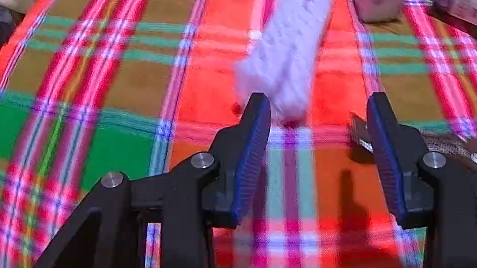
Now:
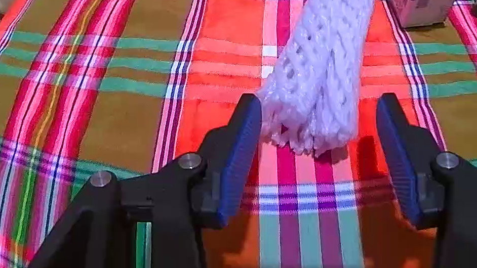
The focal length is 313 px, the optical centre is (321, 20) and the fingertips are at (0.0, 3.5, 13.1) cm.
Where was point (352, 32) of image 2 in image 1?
[311, 31]
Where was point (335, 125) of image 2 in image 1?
[294, 97]
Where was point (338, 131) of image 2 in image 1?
[296, 101]
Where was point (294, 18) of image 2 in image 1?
[275, 13]
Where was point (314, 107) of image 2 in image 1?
[278, 85]
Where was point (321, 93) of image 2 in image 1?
[285, 75]
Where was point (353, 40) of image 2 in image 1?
[312, 36]
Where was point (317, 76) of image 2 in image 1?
[282, 61]
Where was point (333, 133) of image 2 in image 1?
[293, 102]
